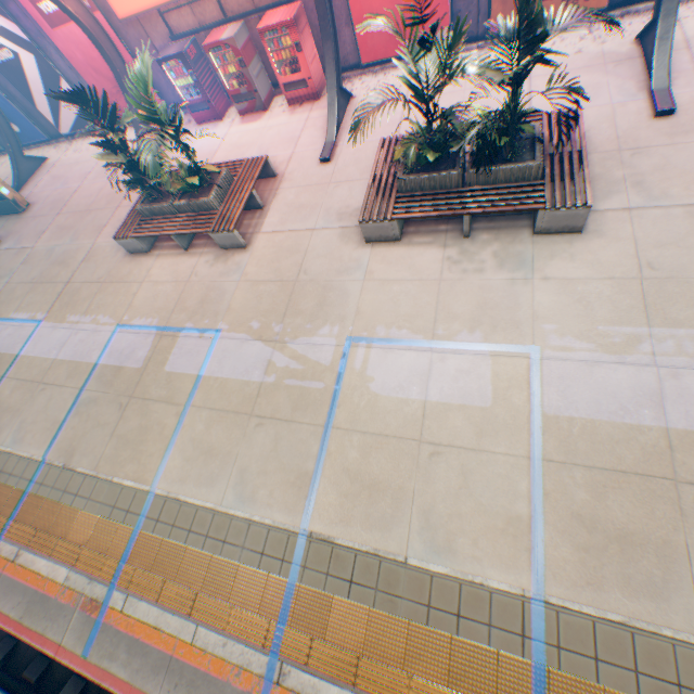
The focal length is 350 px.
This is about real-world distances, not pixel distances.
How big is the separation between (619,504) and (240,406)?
5.75 m

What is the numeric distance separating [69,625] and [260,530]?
11.2ft

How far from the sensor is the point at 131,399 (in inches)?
285

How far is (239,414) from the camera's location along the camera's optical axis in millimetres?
6305

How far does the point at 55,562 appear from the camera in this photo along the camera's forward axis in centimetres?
601

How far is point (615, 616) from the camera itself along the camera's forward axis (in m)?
3.76

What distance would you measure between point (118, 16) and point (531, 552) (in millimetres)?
16884

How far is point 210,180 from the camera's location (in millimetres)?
8812

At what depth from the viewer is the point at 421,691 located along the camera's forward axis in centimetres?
391

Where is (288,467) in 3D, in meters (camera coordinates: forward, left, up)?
(5.57, 0.93, -1.94)

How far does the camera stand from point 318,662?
4312mm

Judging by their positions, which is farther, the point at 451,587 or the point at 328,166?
the point at 328,166

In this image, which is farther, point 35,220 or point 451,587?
point 35,220

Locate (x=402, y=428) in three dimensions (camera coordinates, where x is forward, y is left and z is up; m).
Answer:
(5.34, -0.86, -1.26)

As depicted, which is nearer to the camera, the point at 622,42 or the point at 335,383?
the point at 335,383

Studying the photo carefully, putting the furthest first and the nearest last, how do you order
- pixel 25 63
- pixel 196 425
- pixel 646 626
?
pixel 25 63, pixel 196 425, pixel 646 626

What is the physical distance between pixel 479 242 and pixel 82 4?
1307 cm

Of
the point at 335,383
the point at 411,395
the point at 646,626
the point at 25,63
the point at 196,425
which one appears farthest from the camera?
the point at 25,63

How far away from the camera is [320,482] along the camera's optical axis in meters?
5.32

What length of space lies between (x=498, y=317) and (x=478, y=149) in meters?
2.66

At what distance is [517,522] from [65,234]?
14812mm

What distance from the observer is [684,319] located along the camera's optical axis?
491 cm

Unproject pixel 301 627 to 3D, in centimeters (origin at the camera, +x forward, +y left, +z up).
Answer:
(453, 59, -366)
